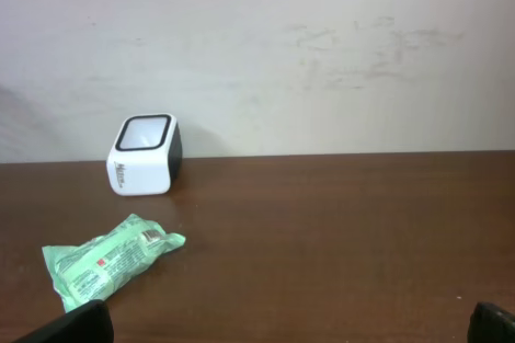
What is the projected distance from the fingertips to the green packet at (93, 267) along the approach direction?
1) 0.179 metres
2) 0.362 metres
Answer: 1
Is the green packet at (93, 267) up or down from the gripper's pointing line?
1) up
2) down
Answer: 2
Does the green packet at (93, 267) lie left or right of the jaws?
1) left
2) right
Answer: 1
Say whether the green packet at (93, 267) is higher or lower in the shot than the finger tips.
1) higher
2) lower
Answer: 1
